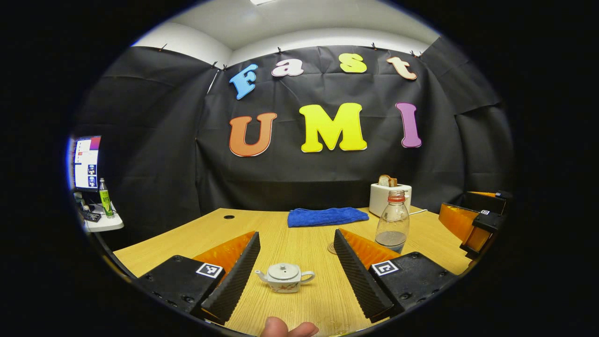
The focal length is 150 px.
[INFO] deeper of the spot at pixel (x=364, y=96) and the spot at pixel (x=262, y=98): The spot at pixel (x=262, y=98).
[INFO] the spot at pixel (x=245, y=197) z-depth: 31 inches.
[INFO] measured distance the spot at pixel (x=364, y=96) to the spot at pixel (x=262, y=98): 25 inches.
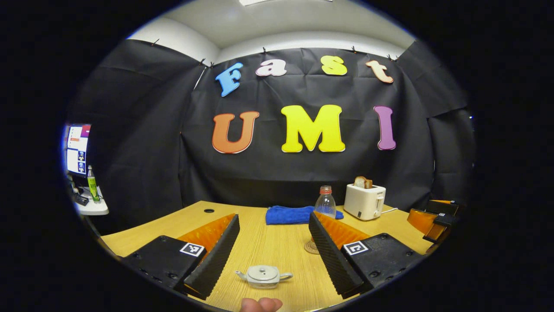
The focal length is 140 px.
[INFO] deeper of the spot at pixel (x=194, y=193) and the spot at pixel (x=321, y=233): The spot at pixel (x=194, y=193).
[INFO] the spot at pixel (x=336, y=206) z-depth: 26 inches.
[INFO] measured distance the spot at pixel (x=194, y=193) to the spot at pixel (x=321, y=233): 37 inches.
